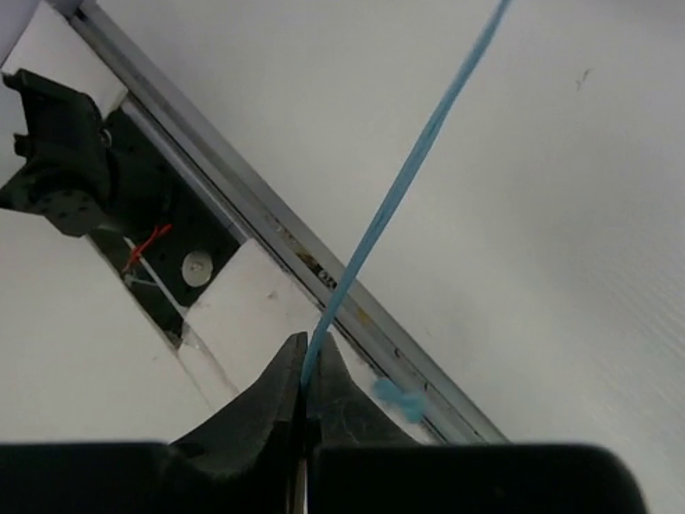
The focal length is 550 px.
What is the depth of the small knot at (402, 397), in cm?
33.6
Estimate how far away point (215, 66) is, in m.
0.457
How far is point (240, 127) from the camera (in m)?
0.438
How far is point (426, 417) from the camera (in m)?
0.344
